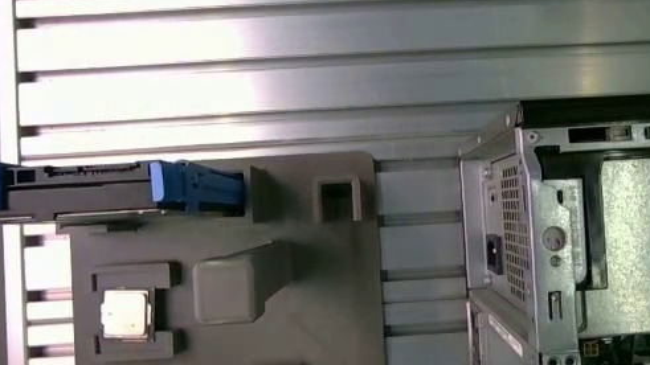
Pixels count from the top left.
Find the depth of the disk. A rough figure will do.
Answer: 0.22 m
Any idea how wide the chip is? A rough figure will do.
Answer: 0.03 m
